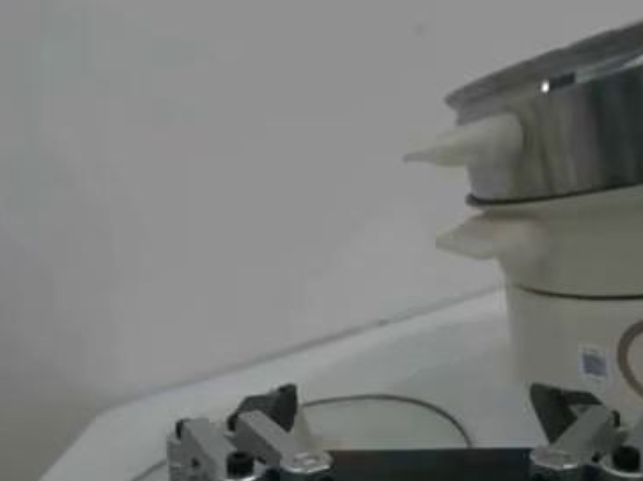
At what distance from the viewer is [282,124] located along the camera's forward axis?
67.9 centimetres

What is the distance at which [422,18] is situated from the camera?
66.3 centimetres

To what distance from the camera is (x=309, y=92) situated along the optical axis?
0.674 metres

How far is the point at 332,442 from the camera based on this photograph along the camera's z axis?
435 mm

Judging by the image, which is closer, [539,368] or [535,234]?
[535,234]

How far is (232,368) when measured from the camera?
71.5 centimetres

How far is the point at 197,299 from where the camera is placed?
0.705 m

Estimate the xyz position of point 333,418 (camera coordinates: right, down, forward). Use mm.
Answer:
(11, 147, 477)

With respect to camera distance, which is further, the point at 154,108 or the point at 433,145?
the point at 154,108

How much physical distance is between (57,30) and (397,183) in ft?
1.328

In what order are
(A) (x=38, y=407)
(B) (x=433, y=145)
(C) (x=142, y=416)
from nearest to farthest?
(B) (x=433, y=145), (C) (x=142, y=416), (A) (x=38, y=407)

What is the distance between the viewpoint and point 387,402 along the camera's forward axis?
0.476 meters

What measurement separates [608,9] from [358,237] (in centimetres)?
40.1

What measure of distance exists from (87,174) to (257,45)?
239 mm

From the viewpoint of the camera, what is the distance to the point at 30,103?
0.672 metres

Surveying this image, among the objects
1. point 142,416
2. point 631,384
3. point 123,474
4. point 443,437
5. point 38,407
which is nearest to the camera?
point 631,384

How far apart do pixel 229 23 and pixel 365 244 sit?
0.955 feet

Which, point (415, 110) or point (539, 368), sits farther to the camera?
point (415, 110)

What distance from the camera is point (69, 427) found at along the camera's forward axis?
72.3cm

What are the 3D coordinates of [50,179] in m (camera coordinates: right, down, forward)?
(-0.299, -0.067, 0.683)

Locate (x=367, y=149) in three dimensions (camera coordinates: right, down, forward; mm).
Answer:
(55, -106, 683)

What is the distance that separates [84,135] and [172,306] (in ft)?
0.705

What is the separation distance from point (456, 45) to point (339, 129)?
167 millimetres
